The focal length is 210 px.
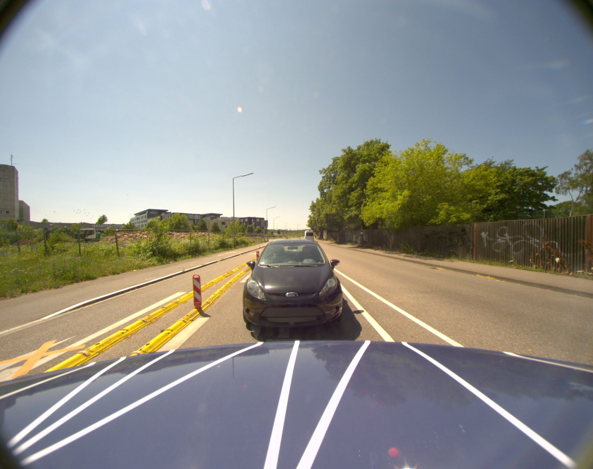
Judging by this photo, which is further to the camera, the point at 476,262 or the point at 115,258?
the point at 115,258

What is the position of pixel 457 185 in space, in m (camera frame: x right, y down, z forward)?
(9.70, -3.10, 12.65)

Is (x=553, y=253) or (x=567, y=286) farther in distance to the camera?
(x=553, y=253)

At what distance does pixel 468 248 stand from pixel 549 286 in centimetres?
524

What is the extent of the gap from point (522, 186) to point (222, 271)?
61.7 metres

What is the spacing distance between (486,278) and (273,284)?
873 centimetres

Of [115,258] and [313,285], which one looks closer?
[313,285]

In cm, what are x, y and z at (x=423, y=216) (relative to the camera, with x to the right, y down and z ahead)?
(818, -131, 1356)

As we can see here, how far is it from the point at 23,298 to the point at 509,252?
17.3m

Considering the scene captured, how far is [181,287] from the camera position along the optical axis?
709cm

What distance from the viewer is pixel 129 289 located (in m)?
6.69

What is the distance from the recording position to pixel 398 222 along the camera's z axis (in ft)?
49.0

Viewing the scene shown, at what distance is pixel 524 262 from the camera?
28.5 ft

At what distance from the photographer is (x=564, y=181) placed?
160 feet

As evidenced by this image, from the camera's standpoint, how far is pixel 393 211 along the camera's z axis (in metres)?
13.3

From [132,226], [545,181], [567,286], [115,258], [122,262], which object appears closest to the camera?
[567,286]

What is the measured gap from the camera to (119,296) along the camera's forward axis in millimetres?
5902

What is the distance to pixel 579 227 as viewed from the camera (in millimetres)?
7103

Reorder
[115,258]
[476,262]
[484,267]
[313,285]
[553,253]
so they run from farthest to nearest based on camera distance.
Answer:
1. [115,258]
2. [476,262]
3. [484,267]
4. [553,253]
5. [313,285]

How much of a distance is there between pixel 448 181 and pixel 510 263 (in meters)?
8.07

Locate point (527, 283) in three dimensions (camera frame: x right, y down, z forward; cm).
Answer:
(750, 152, 680)

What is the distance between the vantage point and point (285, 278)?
362 cm

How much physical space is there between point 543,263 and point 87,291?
52.8 ft
